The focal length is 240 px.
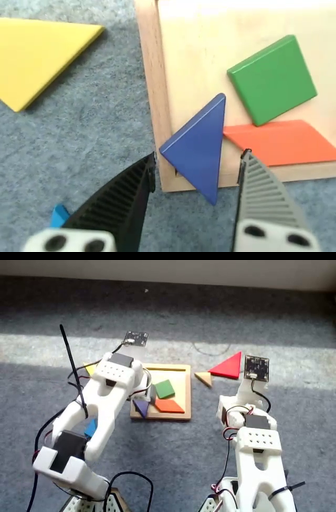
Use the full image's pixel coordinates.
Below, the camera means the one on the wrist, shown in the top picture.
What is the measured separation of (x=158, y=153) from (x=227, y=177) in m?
0.045

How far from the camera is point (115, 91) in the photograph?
0.442 feet

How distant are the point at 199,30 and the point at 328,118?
89 millimetres

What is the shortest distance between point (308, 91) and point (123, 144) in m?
0.107

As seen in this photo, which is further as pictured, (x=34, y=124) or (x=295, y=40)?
(x=34, y=124)

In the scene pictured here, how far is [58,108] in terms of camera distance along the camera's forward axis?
138 millimetres

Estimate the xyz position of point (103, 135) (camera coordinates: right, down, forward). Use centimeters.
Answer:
(-3.9, 0.6, 14.4)

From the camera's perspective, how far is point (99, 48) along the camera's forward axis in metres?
0.126

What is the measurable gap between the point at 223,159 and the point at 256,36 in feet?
0.237

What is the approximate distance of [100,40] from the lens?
0.125 metres

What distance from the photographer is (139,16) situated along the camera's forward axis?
11.3 cm

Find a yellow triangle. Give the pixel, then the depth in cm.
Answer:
[37, 50], 11.8 cm

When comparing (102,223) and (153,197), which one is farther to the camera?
(153,197)

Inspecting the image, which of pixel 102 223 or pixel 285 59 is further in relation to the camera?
pixel 285 59

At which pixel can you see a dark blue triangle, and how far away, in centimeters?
(199, 147), 13.0 centimeters

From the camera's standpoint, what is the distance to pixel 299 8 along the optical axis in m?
0.116

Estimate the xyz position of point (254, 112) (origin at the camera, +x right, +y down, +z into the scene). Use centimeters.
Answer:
(4.6, -0.7, 12.7)

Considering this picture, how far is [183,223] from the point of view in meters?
0.168

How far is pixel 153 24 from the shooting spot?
0.378 feet
